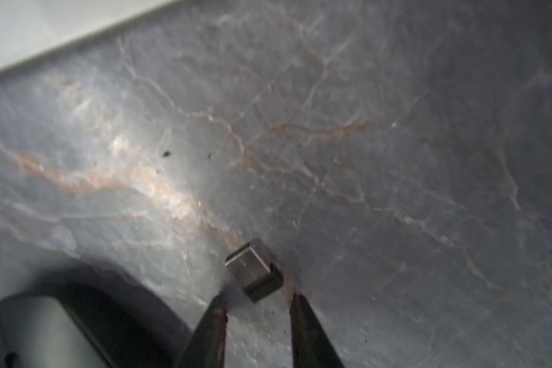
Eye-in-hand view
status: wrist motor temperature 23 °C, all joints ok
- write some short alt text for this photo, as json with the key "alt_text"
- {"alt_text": "a robot gripper reaching toward a small dark object on a grey marbled surface"}
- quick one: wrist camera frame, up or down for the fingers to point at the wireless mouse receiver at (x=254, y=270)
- It's up.
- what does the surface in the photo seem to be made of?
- marble or similar stone
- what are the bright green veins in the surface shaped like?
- the veins aren't green, they're whitish and rusty brown
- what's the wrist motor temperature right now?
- 23 °C
